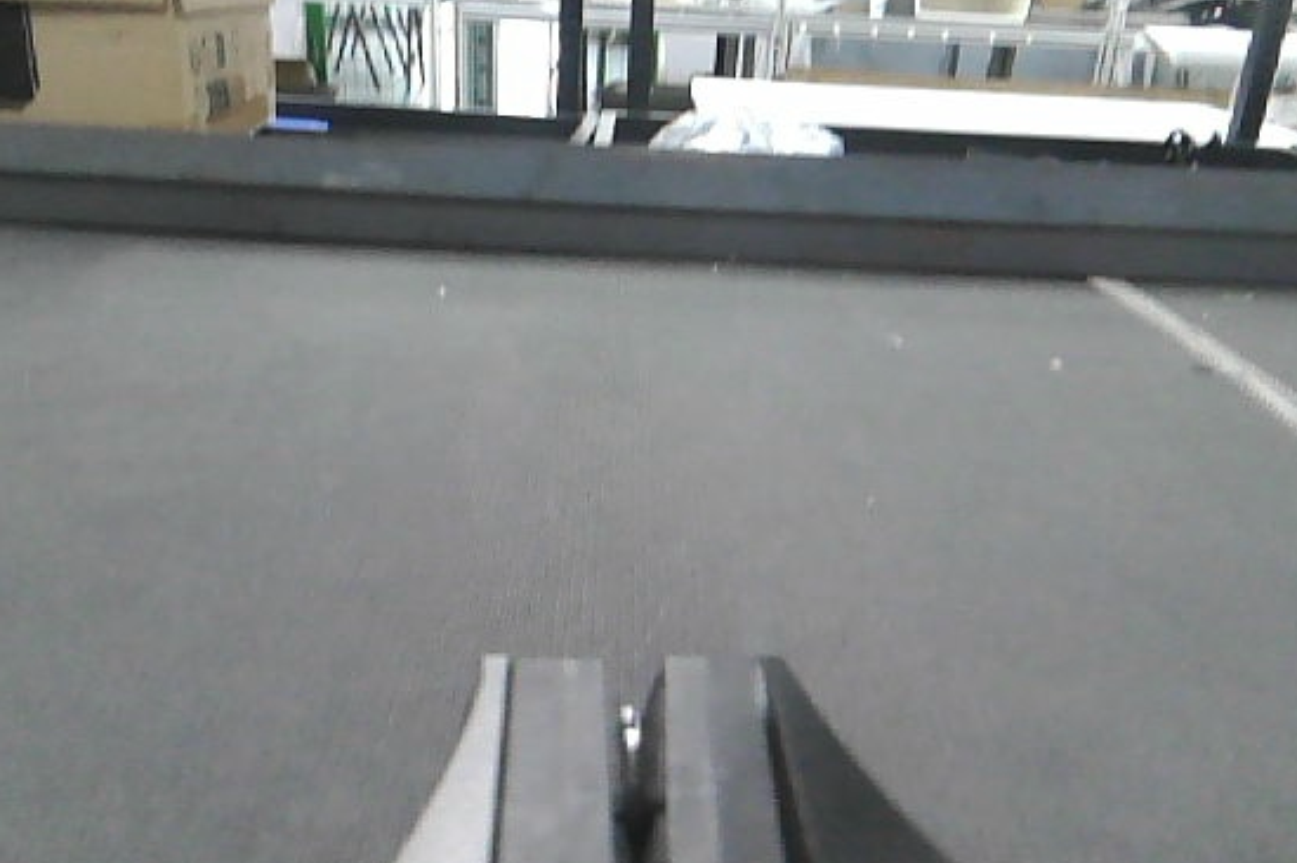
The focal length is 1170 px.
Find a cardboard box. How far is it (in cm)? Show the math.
Pixel: (112, 69)
Edge pixels: (77, 12), (77, 123)
Span in pixels = 123 - 12 = 111 px
Physical span ≈ 8.4 cm
Distance = focal length · physical span / span in pixels = 1170 · 8.4 / 111 = 88.5 cm
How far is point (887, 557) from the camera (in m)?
0.485
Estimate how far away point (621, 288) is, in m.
0.820
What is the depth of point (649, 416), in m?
0.615
